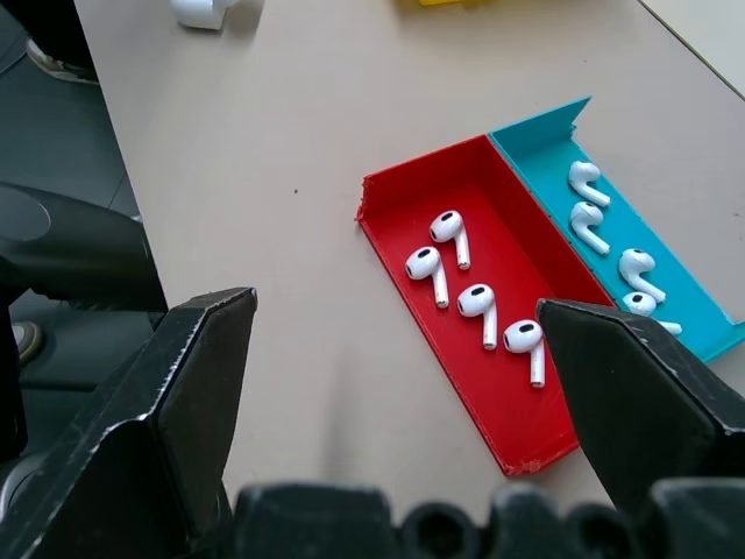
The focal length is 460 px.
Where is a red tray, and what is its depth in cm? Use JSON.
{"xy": [520, 255], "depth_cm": 24.1}
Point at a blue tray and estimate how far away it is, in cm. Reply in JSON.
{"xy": [539, 148], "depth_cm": 27.3}
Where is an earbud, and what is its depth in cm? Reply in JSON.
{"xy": [477, 302], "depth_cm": 21.7}
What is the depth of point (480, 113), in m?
0.285
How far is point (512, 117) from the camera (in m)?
0.286
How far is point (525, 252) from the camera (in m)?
0.241
